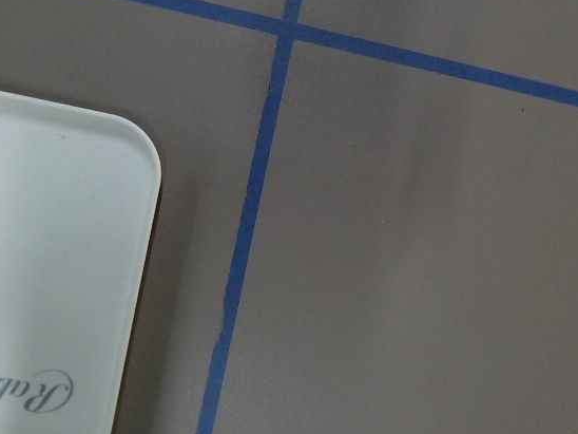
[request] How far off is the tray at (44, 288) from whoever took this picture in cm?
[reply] Approx. 29.9cm.
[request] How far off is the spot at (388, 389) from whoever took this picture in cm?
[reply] Approx. 31.7cm.
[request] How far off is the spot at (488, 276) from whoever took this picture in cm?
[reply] Approx. 32.2cm.
